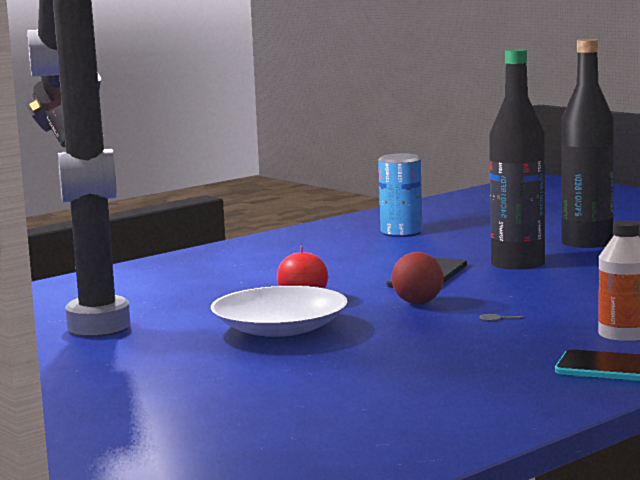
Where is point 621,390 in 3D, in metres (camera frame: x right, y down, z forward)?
(0.311, 0.155, 1.454)

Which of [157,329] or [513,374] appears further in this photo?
[157,329]

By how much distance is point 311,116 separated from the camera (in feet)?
22.411

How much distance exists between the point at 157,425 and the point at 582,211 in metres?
0.880

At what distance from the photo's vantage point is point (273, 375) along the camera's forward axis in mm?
1549

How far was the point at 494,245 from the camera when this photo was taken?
1977 mm

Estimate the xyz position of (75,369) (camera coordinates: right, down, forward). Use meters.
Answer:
(-0.278, 0.147, 1.599)

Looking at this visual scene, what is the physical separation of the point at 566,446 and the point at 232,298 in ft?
1.859

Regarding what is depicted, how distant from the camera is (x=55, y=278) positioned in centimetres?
202.1

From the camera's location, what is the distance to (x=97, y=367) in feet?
5.258

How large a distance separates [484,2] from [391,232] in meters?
3.802

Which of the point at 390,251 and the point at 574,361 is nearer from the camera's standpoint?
the point at 574,361

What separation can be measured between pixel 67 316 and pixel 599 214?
0.801m

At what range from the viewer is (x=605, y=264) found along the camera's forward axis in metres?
1.615

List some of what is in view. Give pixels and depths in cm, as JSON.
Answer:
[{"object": "bowl", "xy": [279, 309], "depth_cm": 178.1}]

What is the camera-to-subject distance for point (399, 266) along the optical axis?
1.788 metres

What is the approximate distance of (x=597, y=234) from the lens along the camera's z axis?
206.6 centimetres

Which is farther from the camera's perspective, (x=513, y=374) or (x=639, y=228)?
(x=639, y=228)
